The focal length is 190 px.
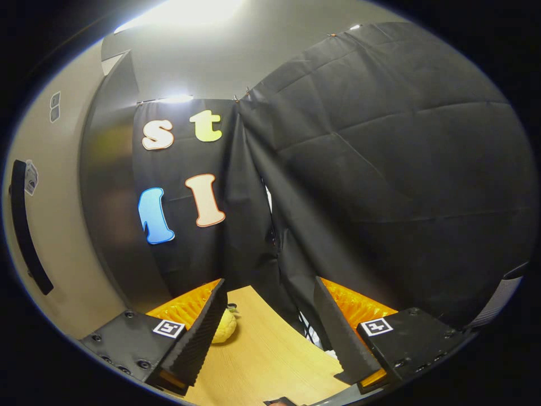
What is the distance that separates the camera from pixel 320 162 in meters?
0.65

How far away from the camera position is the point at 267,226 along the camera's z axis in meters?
1.03

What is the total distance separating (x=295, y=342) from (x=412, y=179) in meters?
0.66

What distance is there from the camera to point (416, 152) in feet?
1.17

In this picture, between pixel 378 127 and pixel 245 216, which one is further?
pixel 245 216

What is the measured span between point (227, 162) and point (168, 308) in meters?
1.05

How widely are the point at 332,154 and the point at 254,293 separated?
769 mm

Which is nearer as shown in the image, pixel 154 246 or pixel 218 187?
pixel 154 246

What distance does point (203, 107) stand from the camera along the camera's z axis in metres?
1.03

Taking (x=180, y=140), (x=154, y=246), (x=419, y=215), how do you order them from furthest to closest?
(x=180, y=140) > (x=154, y=246) > (x=419, y=215)

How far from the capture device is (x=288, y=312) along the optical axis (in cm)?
91.5

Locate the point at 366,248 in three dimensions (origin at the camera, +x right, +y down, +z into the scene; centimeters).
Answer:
(34.6, 18.4, 56.9)

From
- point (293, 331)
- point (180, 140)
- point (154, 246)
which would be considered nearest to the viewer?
point (293, 331)

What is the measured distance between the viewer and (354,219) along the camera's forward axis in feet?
1.91

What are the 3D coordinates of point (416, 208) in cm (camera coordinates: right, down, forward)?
(41.7, 1.6, 39.2)

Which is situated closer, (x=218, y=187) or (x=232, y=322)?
(x=232, y=322)

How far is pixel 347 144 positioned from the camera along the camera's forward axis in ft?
1.78

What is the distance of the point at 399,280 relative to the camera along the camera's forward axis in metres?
0.46

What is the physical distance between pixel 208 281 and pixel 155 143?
3.090 feet

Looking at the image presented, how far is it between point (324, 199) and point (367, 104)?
0.44 metres

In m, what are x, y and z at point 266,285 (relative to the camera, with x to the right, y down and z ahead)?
(-0.022, 0.566, 0.988)

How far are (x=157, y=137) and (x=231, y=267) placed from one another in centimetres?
97.2

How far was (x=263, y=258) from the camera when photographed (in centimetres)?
101.1
